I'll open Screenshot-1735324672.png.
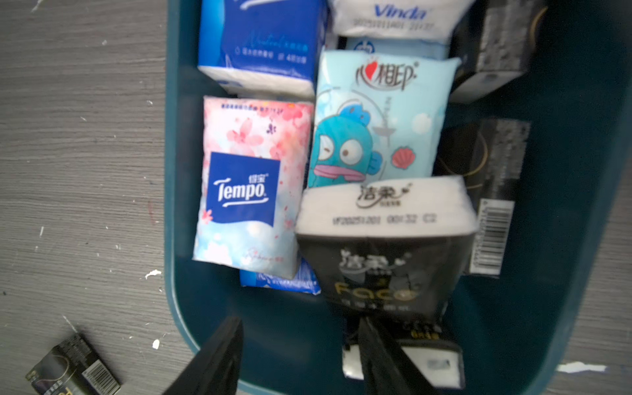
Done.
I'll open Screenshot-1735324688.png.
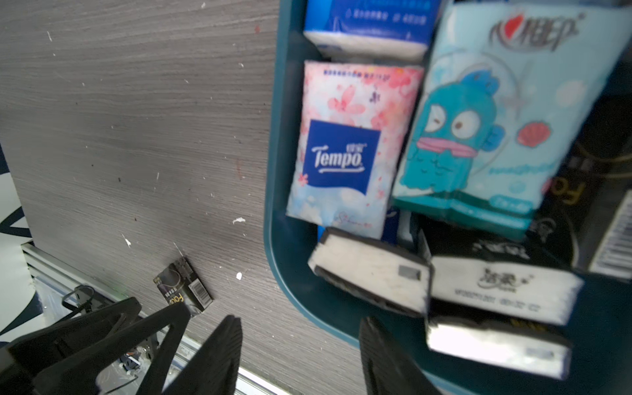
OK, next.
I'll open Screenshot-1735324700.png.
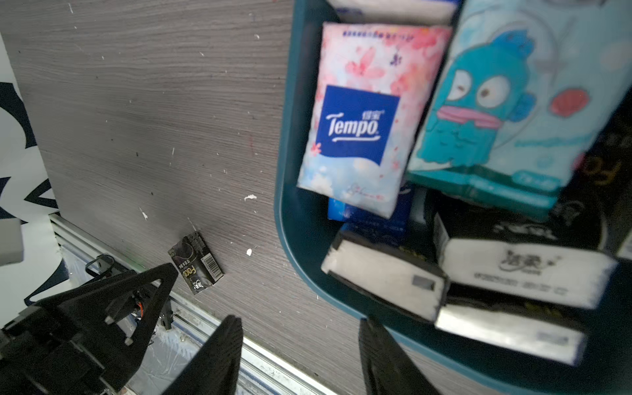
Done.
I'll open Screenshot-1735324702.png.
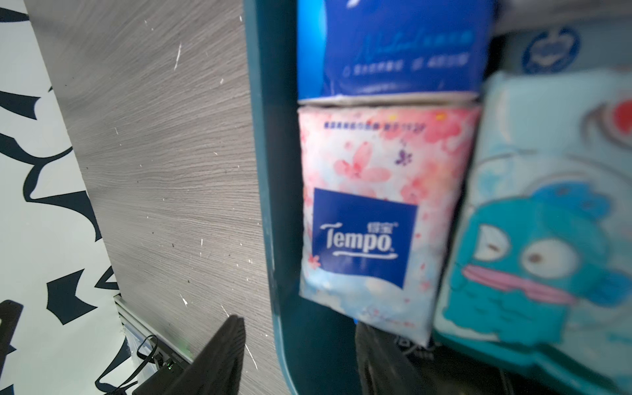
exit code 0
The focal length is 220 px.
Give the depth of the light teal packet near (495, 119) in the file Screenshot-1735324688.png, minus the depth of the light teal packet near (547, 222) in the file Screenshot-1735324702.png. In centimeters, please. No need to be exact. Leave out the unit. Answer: 3
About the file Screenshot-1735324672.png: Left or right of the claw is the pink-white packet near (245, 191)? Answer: left
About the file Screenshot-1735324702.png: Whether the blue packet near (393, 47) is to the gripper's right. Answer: Yes
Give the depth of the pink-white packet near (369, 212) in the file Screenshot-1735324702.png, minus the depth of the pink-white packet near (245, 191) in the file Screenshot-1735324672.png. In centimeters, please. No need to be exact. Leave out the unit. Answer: -3
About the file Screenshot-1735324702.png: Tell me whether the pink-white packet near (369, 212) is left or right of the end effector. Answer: right
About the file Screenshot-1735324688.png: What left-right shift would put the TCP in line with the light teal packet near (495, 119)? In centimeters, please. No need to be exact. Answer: 7 to the right
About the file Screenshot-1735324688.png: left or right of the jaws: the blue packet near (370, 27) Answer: right
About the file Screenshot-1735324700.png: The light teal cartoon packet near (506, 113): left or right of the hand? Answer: right
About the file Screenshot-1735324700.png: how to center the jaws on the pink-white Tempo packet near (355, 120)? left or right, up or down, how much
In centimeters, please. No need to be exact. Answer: 2 to the right and 7 up
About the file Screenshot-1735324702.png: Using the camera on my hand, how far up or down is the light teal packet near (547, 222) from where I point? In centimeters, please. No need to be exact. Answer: 6 up
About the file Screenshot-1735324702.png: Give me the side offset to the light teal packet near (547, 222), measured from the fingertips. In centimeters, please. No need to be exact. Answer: 5 to the right
